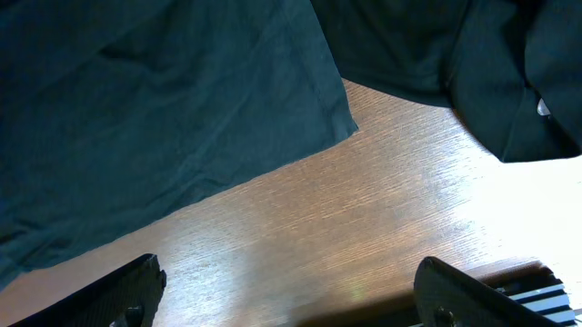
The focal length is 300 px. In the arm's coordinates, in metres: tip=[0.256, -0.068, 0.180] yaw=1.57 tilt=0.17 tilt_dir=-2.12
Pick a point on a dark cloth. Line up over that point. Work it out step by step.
Dark cloth: pixel (170, 95)
Where the gripper would land: (319, 133)
Error right in the picture: about -0.141 m
Error up in the picture: about 0.031 m
Picture right, in the arm's axes = (cos(yaw), sin(yaw)) = (cos(1.57), sin(1.57)) = (0.001, 1.000)
Picture up, in the arm's axes = (-sin(yaw), cos(yaw)) = (-1.000, 0.001)
Move = error right * picture right + error up * picture up = -0.141 * (0.001, 1.000) + 0.031 * (-1.000, 0.001) = (-0.031, -0.141) m
Goal = tip + move = (0.256, -0.068) + (-0.031, -0.141) = (0.225, -0.209) m
Length of the move = sqrt((-0.031)^2 + (-0.141)^2) = 0.144 m
Already lined up (within 0.02 m)? 0.144 >= 0.02, so no
